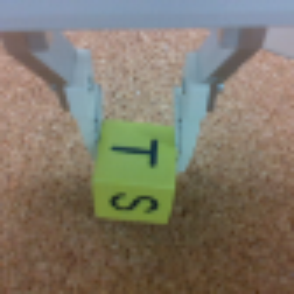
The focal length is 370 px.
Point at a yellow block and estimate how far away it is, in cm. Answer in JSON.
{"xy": [134, 180], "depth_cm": 16.4}
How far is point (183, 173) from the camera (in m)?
0.20
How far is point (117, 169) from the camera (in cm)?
16.6
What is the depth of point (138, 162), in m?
0.17
